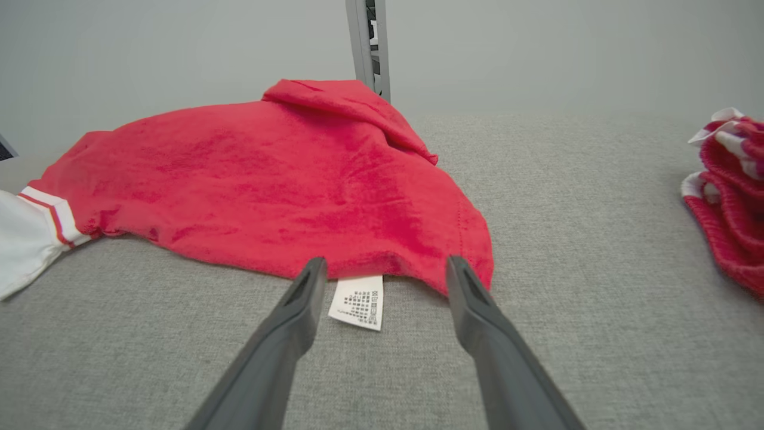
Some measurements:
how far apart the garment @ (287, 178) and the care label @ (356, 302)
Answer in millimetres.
Roughly 113 millimetres
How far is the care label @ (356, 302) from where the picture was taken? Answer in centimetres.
Roughly 14.6 centimetres
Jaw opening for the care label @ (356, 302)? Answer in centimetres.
Roughly 2.5 centimetres
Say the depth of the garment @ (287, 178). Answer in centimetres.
Roughly 21.1 centimetres
